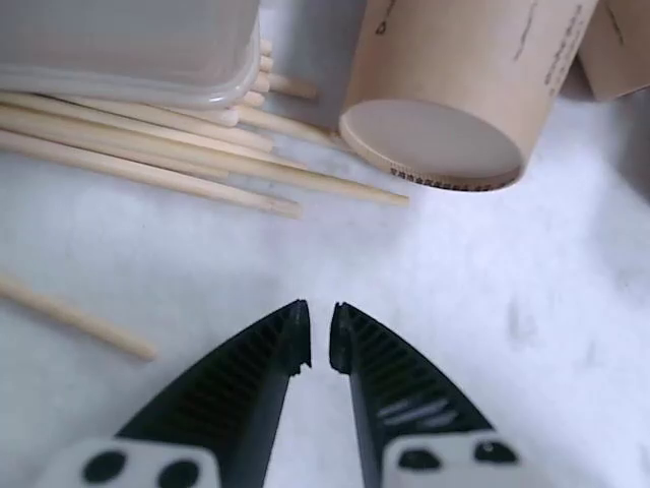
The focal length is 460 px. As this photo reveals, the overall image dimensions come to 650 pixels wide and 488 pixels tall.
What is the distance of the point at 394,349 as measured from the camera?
4.27 inches

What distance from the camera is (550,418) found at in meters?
0.164

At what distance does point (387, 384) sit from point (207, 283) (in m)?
0.069

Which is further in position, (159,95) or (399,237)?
(399,237)

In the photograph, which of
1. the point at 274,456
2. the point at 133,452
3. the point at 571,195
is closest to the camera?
the point at 133,452

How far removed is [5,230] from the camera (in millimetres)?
128

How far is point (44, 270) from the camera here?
0.129 meters

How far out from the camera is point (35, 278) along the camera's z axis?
0.421ft

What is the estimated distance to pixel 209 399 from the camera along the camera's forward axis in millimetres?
93

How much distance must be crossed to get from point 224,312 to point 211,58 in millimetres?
72

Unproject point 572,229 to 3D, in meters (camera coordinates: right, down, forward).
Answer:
(0.092, -0.006, 0.179)

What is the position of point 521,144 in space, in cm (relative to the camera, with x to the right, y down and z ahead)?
(4.5, -2.4, 11.1)

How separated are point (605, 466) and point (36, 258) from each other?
20.2cm

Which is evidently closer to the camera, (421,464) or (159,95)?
(421,464)

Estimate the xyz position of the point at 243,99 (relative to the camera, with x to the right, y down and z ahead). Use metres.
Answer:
(-0.029, -0.046, 0.144)

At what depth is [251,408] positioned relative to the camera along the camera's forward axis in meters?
0.090

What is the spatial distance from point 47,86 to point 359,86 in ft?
0.269

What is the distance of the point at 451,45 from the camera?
105 mm

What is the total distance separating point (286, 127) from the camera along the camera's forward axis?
15.0 centimetres

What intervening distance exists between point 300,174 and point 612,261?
5.09 inches

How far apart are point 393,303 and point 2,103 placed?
131 mm

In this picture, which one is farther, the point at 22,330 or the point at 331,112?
the point at 331,112

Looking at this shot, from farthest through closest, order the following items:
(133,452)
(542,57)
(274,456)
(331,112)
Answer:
(331,112) → (274,456) → (542,57) → (133,452)
